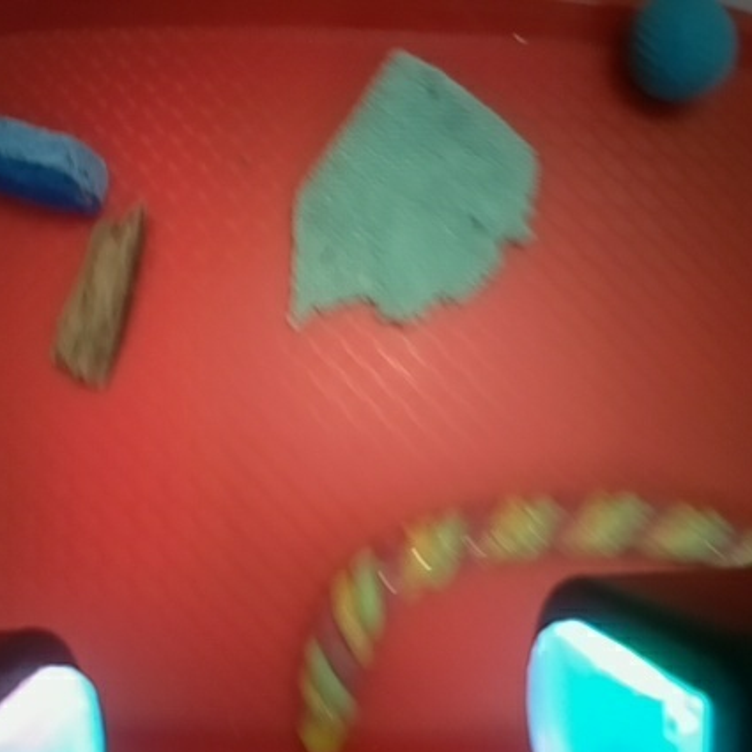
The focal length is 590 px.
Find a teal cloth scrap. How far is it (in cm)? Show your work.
Pixel: (411, 207)
Opposite edges: (357, 302), (486, 107)
Size in pixels = √((486 - 357)² + (302 - 107)²) = 234 px
Actual size ≈ 8.5 cm
Depth = focal length · actual size / size in pixels = 590 · 8.5 / 234 = 21.4 cm
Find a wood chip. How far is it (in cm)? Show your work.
Pixel: (89, 331)
Opposite edges: (77, 378), (118, 221)
Size in pixels = √((118 - 77)² + (378 - 221)²) = 162 px
Actual size ≈ 5.8 cm
Depth = focal length · actual size / size in pixels = 590 · 5.8 / 162 = 21.1 cm
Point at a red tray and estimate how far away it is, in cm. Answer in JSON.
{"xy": [690, 340], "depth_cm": 21.4}
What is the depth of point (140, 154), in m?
0.22
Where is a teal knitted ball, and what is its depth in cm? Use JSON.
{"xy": [683, 39], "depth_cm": 19.2}
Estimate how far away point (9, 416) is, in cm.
20.8
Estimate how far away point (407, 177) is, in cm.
20.7
